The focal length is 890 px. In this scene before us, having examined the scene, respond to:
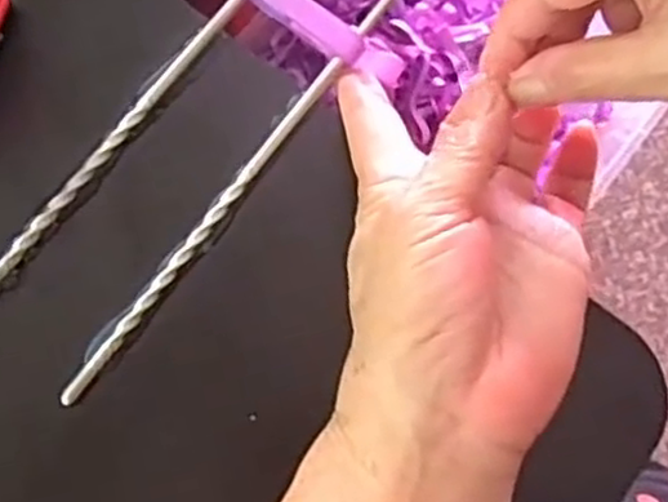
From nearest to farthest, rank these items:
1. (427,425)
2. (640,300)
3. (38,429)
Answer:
(427,425)
(38,429)
(640,300)

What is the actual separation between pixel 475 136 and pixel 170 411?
0.467 feet

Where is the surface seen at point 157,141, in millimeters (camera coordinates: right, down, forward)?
(-67, -42, 332)

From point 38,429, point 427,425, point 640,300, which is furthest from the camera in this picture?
point 640,300

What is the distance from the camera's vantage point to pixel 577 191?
323 mm

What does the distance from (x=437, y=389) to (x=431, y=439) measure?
0.014m

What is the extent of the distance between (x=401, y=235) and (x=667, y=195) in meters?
0.978

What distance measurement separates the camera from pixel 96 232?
12.68 inches

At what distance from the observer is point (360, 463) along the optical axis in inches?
10.35

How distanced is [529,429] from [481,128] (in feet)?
0.300

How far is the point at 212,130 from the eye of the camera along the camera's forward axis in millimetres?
337

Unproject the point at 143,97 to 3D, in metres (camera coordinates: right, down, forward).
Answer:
(-0.073, -0.059, 0.332)

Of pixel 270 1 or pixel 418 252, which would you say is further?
pixel 270 1

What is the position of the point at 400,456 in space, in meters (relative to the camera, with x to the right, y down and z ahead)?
(0.018, 0.058, 0.260)

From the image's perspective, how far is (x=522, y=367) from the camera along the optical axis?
0.269m

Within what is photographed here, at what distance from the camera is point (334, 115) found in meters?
0.336

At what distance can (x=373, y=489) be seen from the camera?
0.260 metres

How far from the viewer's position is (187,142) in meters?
0.334

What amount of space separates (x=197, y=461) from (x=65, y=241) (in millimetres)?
93

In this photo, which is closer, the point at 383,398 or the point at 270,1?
the point at 383,398

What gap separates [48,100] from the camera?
0.348 m

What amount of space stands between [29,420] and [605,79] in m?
0.224

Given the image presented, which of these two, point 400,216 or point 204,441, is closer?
point 400,216
